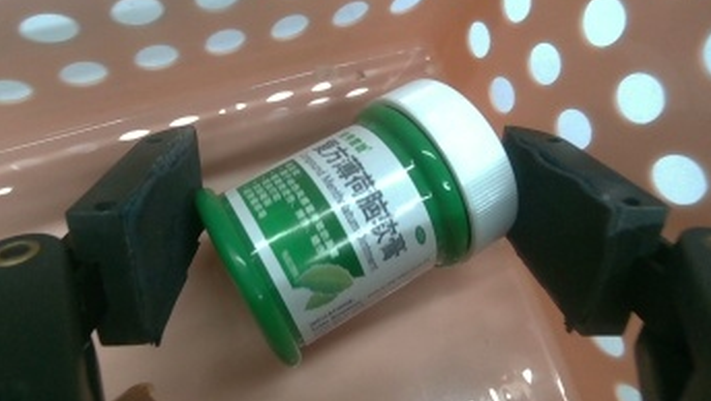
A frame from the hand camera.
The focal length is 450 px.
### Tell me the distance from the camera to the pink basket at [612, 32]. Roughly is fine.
I'd say 8 centimeters.

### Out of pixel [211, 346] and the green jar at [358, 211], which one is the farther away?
That's pixel [211, 346].

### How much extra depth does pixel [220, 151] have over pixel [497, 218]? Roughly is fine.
Just about 3 centimeters.

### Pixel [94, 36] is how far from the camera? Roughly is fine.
That's 8 centimeters.

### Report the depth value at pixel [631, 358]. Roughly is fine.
I'd estimate 9 centimeters.

